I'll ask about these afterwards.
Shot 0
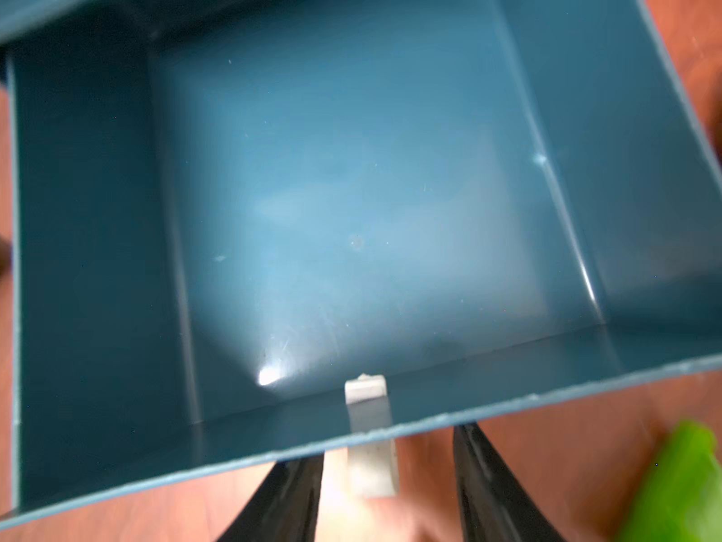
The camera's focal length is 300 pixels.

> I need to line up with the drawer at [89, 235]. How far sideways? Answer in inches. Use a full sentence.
Lining my fingers up with the drawer at [89, 235] takes a sideways move of 4.4 in left.
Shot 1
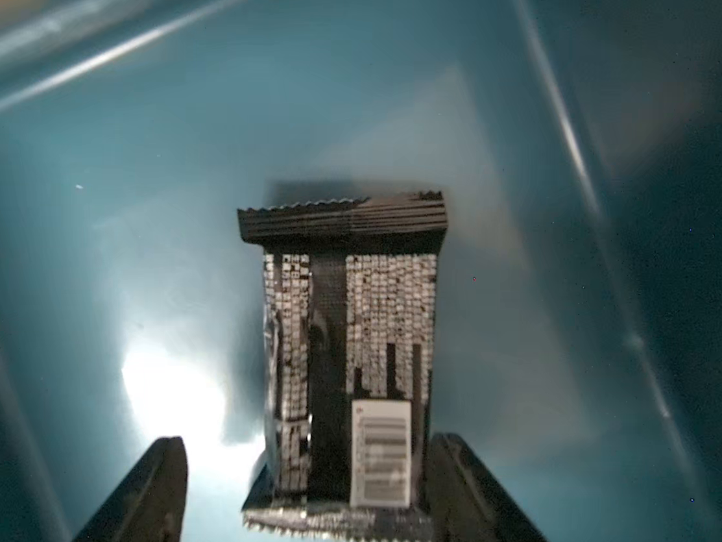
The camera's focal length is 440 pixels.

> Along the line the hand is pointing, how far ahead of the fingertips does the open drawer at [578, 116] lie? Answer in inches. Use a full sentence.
Depth-wise, along the approach, the open drawer at [578, 116] lies in front of the fingers by 2.1 in.
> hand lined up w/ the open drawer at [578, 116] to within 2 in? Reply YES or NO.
NO
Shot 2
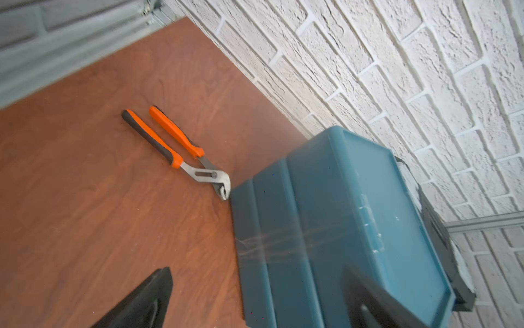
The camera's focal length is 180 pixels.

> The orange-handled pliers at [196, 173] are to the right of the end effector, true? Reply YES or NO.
NO
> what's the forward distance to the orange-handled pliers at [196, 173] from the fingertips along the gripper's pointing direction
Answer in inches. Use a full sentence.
Looking down the gripper's axis, the fingertips are behind the orange-handled pliers at [196, 173] by 8.5 in.
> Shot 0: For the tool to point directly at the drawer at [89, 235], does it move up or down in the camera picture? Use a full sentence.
Pointing the TCP at the drawer at [89, 235] means moving it in the image up.
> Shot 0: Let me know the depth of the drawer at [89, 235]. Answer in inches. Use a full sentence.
In camera coordinates, the drawer at [89, 235] has a depth of 4.4 in.
